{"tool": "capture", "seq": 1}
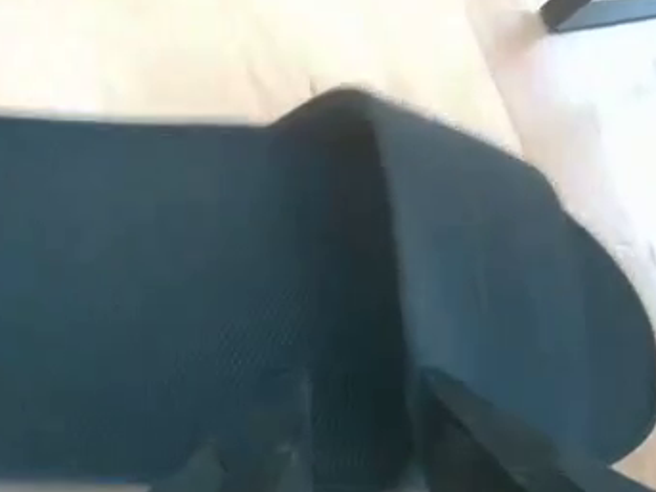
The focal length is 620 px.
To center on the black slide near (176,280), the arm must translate left.
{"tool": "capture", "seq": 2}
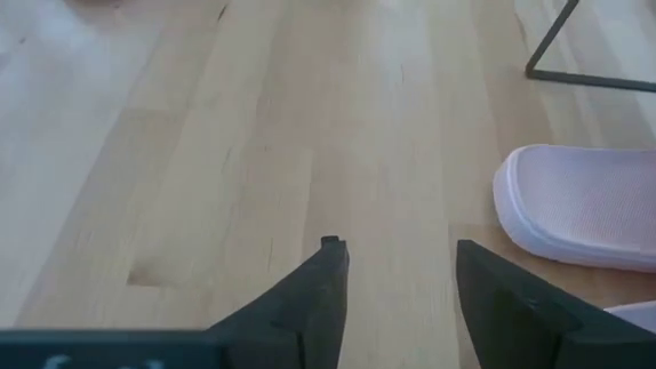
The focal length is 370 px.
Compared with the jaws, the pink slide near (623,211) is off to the right.
